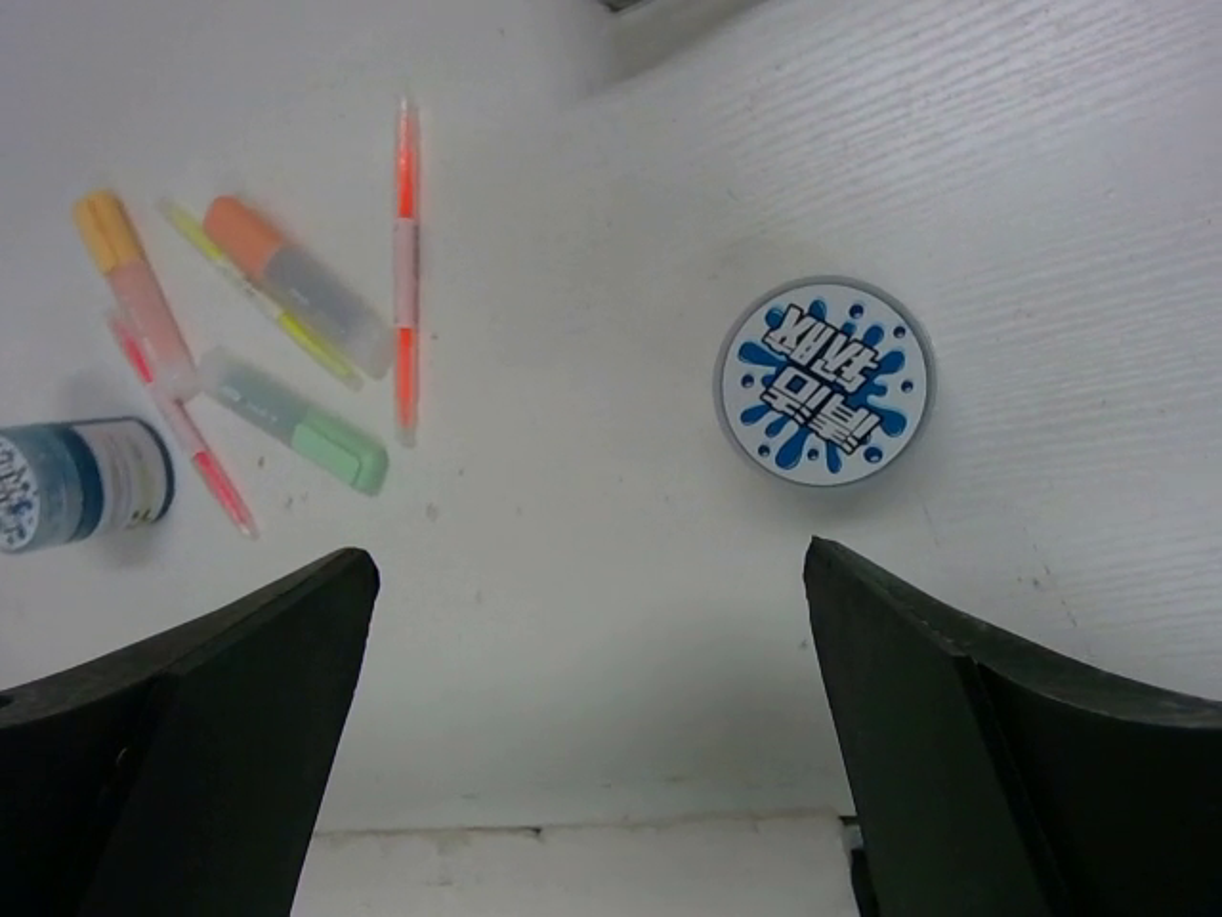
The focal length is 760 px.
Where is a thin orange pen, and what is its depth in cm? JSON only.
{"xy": [409, 119], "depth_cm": 33.4}
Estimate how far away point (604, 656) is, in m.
0.336
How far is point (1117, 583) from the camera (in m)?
0.260
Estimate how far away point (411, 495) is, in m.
0.362
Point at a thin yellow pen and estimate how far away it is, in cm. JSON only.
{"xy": [325, 354], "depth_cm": 36.4}
